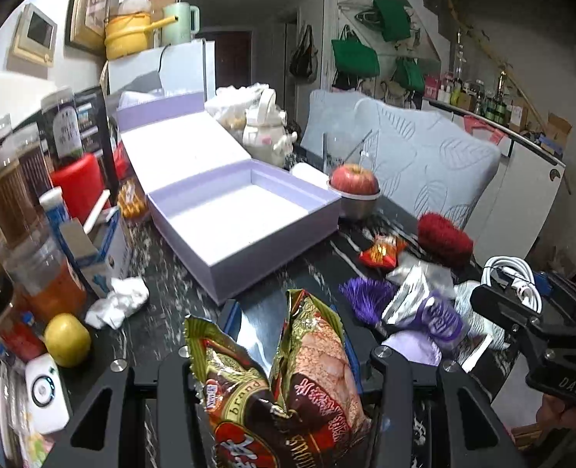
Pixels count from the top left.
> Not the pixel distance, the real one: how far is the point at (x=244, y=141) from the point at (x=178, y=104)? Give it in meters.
0.19 meters
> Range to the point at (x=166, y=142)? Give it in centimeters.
41 centimeters
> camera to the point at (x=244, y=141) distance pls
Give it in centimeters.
49 centimeters
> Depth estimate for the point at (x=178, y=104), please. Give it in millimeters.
454 millimeters
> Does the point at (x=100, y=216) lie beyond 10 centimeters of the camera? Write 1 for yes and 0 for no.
1
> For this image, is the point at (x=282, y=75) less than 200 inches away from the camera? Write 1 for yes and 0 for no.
1
